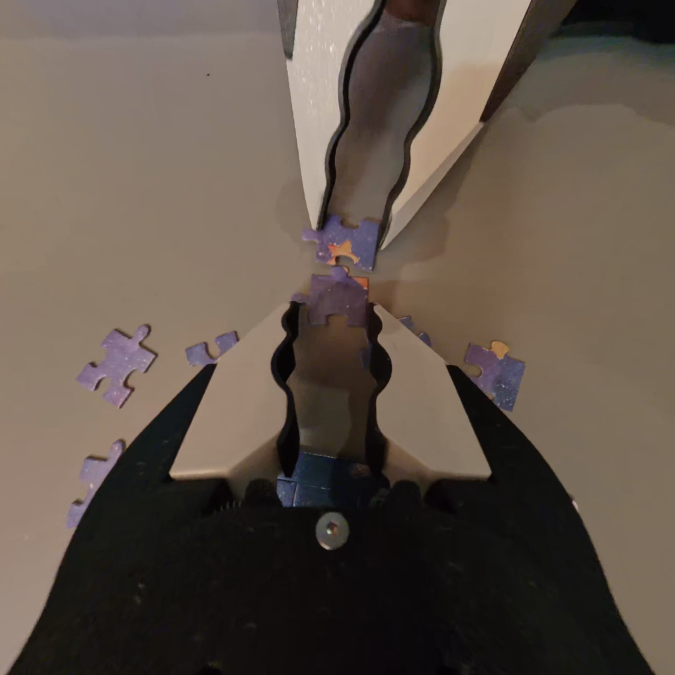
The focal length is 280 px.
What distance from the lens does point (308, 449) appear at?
14.2cm

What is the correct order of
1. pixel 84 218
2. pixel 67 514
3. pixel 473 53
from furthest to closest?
1. pixel 84 218
2. pixel 67 514
3. pixel 473 53

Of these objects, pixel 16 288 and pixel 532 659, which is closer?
pixel 532 659

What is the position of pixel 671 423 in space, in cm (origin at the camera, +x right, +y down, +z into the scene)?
(17.5, 4.5, 14.9)

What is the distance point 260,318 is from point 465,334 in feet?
0.36

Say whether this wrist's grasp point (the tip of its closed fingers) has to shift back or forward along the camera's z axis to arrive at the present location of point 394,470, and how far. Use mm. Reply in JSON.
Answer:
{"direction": "back", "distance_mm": 81}

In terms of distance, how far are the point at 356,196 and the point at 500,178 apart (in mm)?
86

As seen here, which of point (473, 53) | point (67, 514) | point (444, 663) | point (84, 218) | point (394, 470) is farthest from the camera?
point (84, 218)

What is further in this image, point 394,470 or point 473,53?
point 473,53

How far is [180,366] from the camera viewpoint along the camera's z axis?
0.15 metres

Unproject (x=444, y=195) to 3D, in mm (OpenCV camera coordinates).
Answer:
(62, -82, 164)

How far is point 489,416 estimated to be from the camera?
77 millimetres

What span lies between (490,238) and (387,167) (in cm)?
7.2

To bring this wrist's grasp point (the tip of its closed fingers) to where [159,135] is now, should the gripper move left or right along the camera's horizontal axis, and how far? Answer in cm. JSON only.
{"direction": "left", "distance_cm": 10.4}

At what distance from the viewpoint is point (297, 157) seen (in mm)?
166

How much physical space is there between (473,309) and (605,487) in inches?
4.34

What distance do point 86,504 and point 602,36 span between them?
0.40 metres

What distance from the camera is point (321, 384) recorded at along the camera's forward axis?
14.7 cm

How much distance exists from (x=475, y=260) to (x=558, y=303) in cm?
5.1

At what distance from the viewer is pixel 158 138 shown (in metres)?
0.16

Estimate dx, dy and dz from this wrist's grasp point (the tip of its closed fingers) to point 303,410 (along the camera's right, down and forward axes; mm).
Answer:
(-18, 52, -8)

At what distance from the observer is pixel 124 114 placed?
166mm

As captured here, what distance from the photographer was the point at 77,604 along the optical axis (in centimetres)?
4.5

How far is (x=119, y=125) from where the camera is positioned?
165mm

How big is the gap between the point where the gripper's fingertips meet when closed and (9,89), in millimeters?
232

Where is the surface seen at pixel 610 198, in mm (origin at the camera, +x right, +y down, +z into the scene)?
(161, -82, 167)
